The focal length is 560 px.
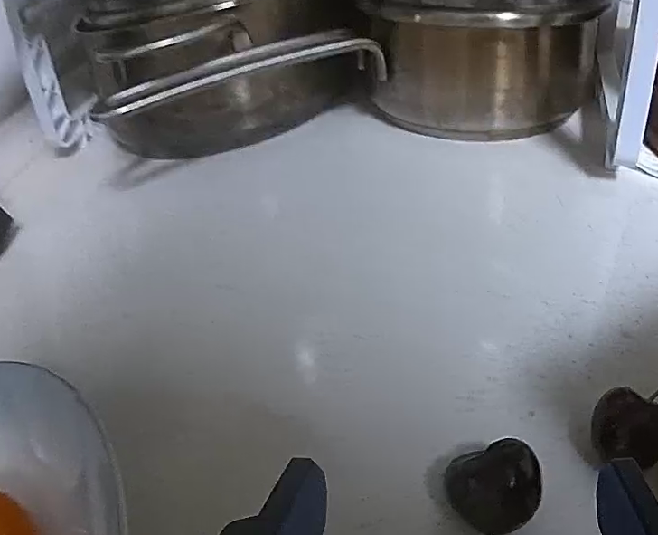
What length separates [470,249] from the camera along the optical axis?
25.2 cm

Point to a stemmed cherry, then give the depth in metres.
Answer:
[633, 425], 0.147 metres

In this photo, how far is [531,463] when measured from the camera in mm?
148

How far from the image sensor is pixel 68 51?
36.3cm

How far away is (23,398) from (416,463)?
0.517ft

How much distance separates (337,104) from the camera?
387 mm

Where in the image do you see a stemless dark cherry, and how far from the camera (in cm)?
(495, 497), 14.2 cm

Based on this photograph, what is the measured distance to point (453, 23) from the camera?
0.883 feet

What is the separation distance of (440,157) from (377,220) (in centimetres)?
6.7

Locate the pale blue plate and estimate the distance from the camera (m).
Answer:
[45,418], 0.191 m

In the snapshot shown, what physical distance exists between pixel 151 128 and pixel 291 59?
0.360 feet

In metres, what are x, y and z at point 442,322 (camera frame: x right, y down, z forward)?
(0.046, 0.022, 0.221)

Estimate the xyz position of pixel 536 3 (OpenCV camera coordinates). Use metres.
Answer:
(0.101, -0.143, 0.257)

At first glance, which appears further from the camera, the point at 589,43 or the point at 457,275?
the point at 589,43

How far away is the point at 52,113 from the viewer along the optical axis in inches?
14.73

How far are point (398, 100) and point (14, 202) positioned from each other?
0.291 meters

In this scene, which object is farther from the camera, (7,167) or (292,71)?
(7,167)

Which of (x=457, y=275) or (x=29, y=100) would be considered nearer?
(x=457, y=275)

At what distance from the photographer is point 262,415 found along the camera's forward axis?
0.202 m

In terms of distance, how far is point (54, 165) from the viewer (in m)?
0.403
